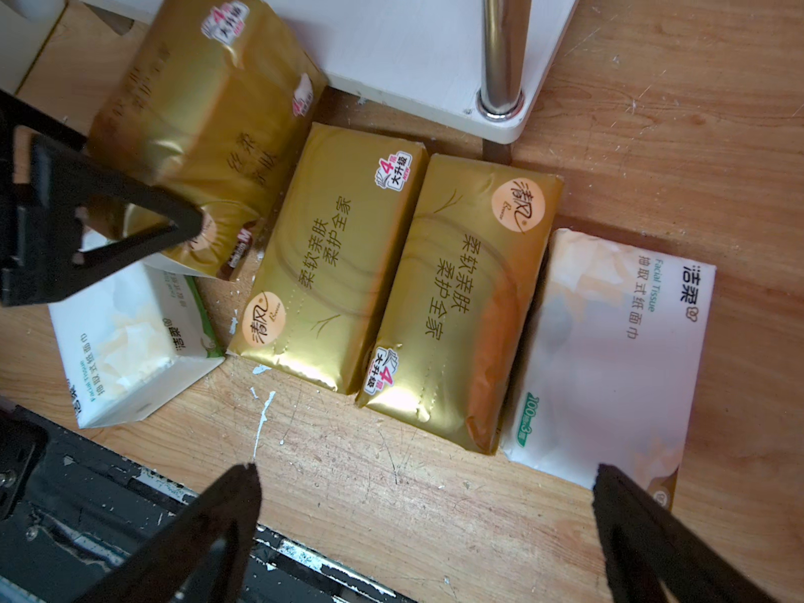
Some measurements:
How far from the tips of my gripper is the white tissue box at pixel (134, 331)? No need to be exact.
0.26 m
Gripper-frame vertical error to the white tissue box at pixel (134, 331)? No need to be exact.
down 0.04 m
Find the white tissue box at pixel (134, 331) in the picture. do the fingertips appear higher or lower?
lower
